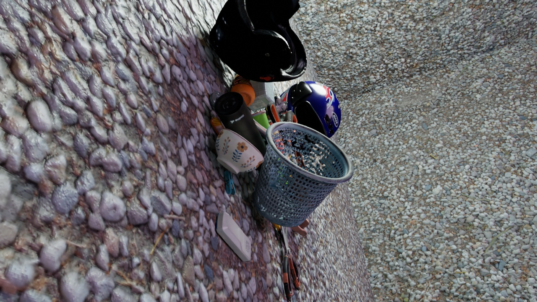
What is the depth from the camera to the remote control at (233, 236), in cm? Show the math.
Edges: (217, 216), (250, 259)
Real span parallel to the image plane ≈ 11.0 cm
Span in pixels = √((250 − 217)² + (259 − 216)²) = 54 px
Focal length ≈ 380 px
Distance = focal length × real span ÷ span in pixels = 380 × 11.0 ÷ 54 = 77.4 cm
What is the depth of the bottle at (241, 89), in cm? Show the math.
Edges: (233, 80), (254, 99)
Real span parallel to the image plane ≈ 8.0 cm
Span in pixels = √((254 − 233)² + (99 − 80)²) = 28 px
Distance = focal length × real span ÷ span in pixels = 380 × 8.0 ÷ 28 = 108.6 cm
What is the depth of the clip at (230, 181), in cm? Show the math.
Edges: (226, 170), (231, 194)
Real span parallel to the image plane ≈ 5.6 cm
Span in pixels = √((231 − 226)² + (194 − 170)²) = 25 px
Distance = focal length × real span ÷ span in pixels = 380 × 5.6 ÷ 25 = 85.1 cm
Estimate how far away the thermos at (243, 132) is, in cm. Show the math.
Edges: (234, 91), (238, 173)
Real span parallel to the image plane ≈ 19.7 cm
Span in pixels = √((238 − 234)² + (173 − 91)²) = 82 px
Distance = focal length × real span ÷ span in pixels = 380 × 19.7 ÷ 82 = 91.3 cm
